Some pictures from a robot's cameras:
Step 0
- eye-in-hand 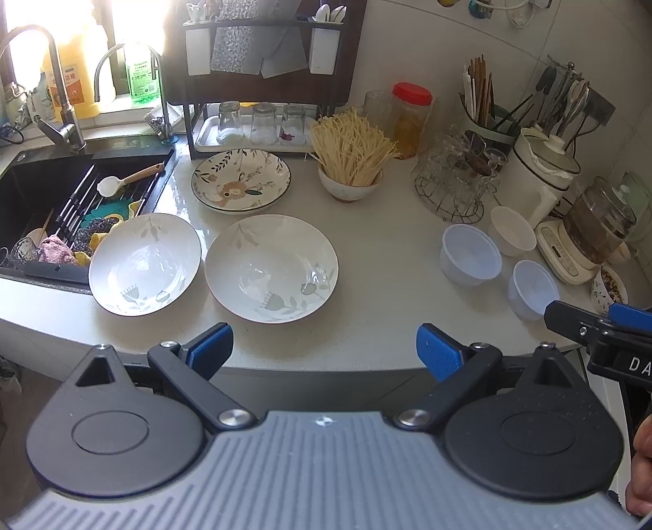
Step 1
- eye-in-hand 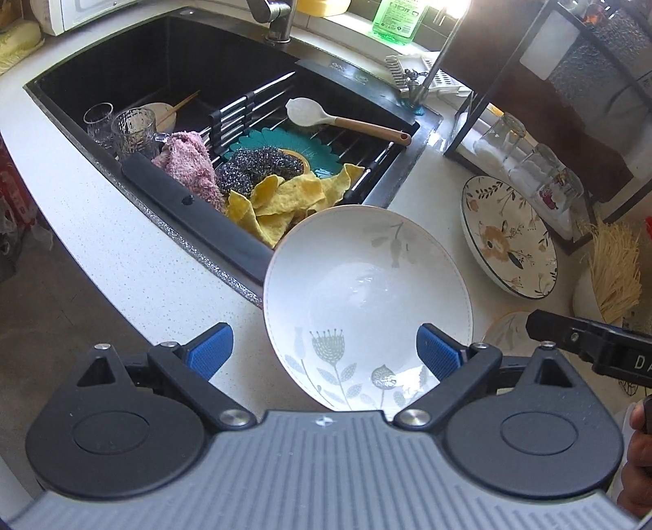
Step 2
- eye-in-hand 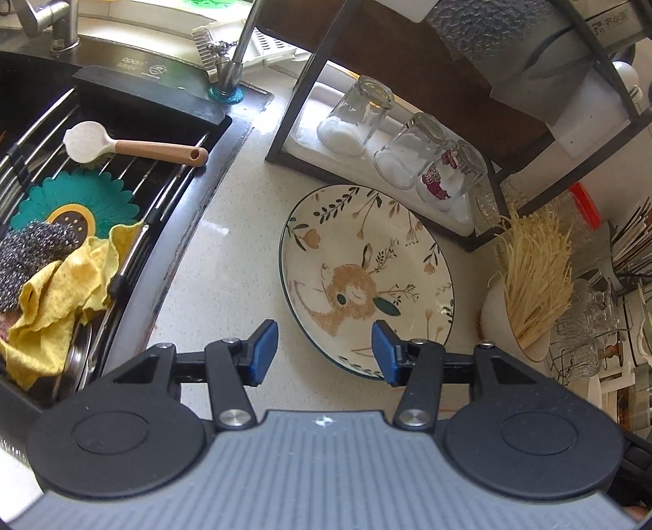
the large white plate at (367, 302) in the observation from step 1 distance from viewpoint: 269 mm
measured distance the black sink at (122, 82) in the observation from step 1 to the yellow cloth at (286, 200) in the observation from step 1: 563 mm
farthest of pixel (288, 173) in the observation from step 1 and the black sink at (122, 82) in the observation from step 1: the black sink at (122, 82) in the observation from step 1
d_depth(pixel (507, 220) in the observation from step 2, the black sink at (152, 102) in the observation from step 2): 53 mm
